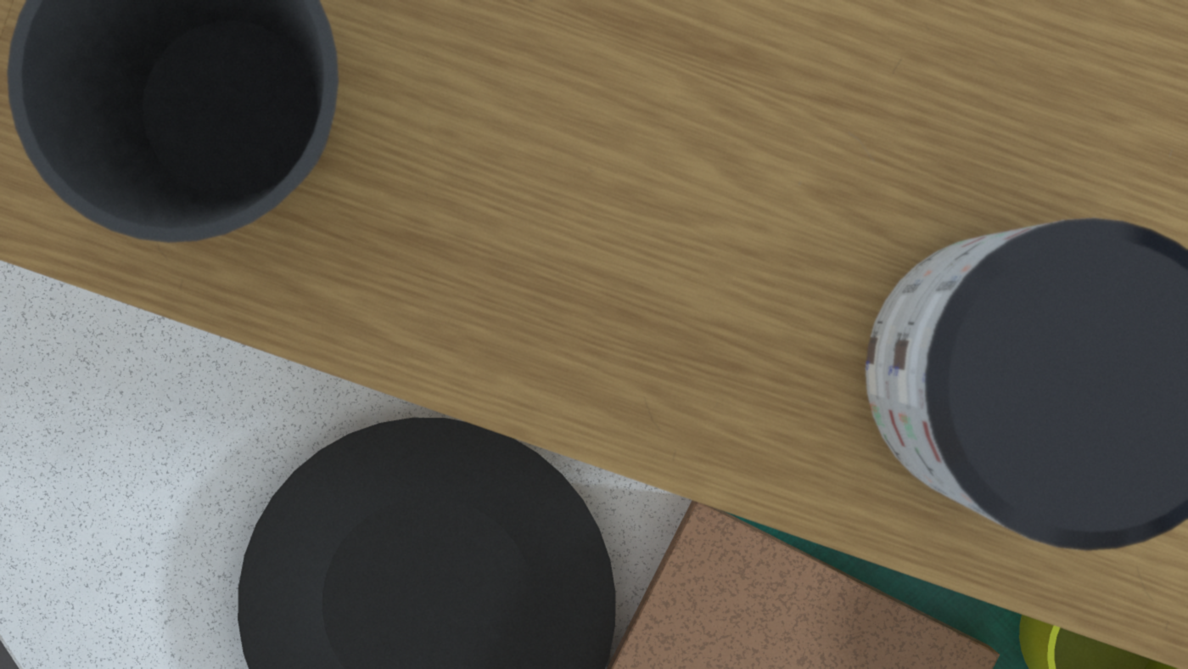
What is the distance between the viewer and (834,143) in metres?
0.631

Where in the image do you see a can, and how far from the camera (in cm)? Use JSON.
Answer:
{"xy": [1044, 379], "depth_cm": 50.9}

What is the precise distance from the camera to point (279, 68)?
0.626 meters

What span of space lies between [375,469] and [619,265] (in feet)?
1.957

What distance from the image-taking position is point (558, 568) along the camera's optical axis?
1.213 metres

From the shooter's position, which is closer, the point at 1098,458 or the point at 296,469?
the point at 1098,458

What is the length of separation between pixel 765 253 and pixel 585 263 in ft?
0.145

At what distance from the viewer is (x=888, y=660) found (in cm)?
119.2

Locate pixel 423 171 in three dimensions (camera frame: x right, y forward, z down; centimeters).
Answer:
(-4.2, 63.1, -4.0)

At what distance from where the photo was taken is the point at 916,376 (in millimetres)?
526

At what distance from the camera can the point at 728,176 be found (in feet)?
2.069

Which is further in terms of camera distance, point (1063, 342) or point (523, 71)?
point (523, 71)

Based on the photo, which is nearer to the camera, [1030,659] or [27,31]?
[27,31]

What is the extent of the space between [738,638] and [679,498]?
7.4cm

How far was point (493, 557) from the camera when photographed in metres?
1.219

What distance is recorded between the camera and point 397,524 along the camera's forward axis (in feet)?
4.001

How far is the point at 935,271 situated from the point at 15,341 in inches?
29.10

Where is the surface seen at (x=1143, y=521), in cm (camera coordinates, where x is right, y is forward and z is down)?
(10.8, 50.9, 3.7)
